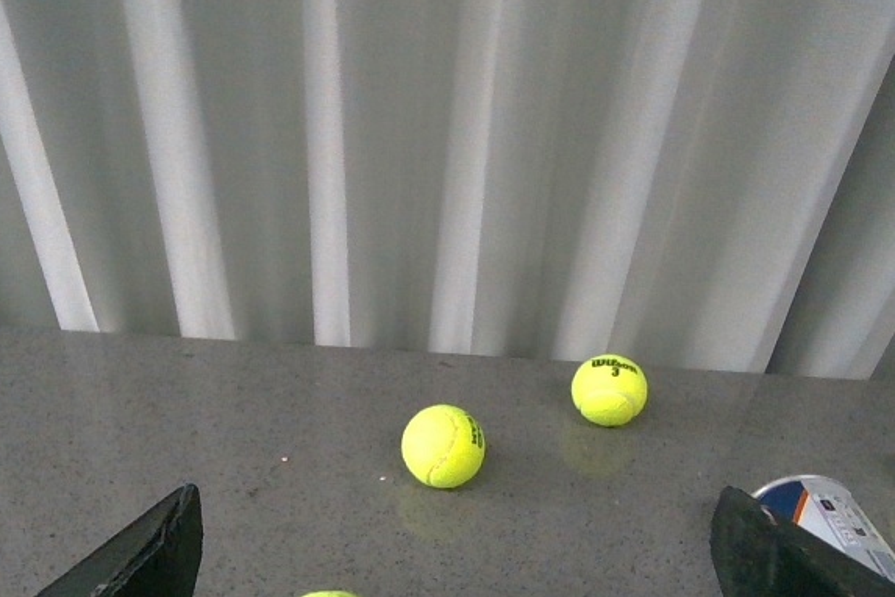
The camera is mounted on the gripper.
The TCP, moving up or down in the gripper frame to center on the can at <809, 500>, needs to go 8.2 in down.
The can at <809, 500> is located 16.5 in from the end effector's fingertips.
